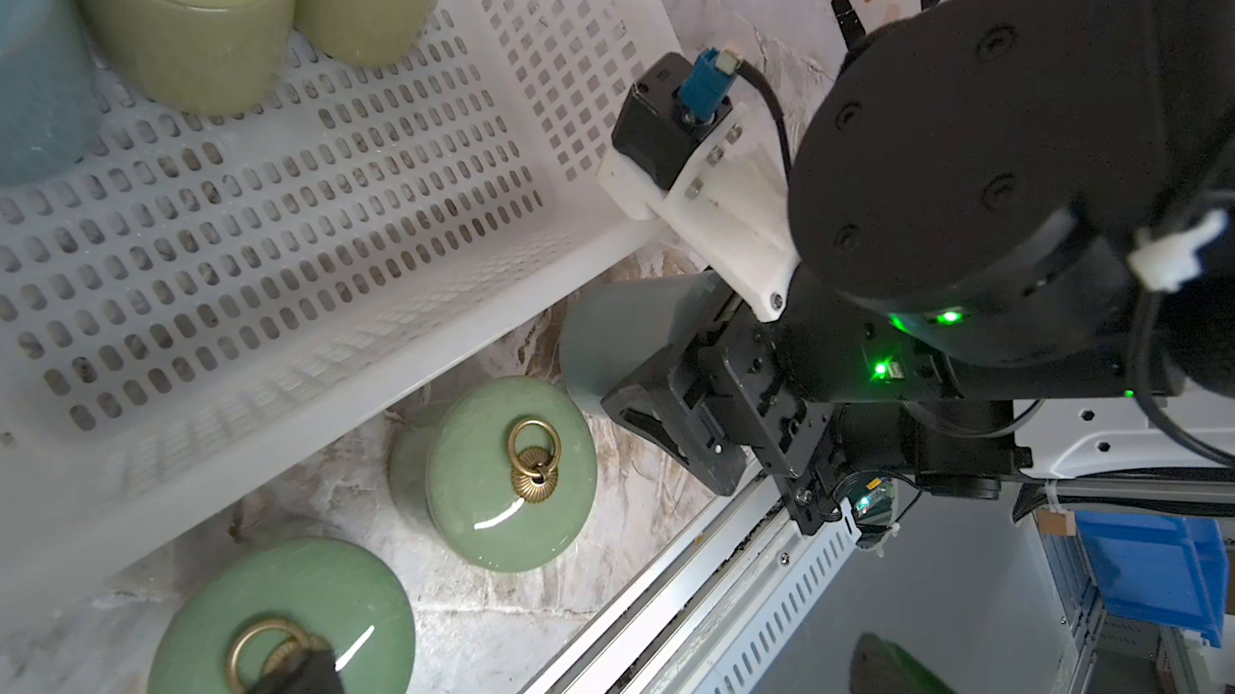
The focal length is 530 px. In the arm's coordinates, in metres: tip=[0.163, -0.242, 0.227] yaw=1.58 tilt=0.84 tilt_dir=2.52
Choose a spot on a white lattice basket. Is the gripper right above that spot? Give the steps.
White lattice basket: at (120, 331)
Where the gripper would land: (364, 539)
Error right in the image ~ -0.104 m
Error up in the image ~ 0.087 m
Image right, in the arm's axes = (cos(yaw), sin(yaw)) = (cos(1.58), sin(1.58)) = (-0.009, 1.000)
Image up, in the arm's axes = (-sin(yaw), cos(yaw)) = (-1.000, -0.009)
Move = error right * image right + error up * image up = -0.104 * (-0.009, 1.000) + 0.087 * (-1.000, -0.009) = (-0.086, -0.105) m
Target = tip + move = (0.163, -0.242) + (-0.086, -0.105) = (0.077, -0.347) m
Length of the move = sqrt((-0.086)**2 + (-0.105)**2) = 0.136 m
Lined up (within 0.02 m)? 0.136 >= 0.02, so no
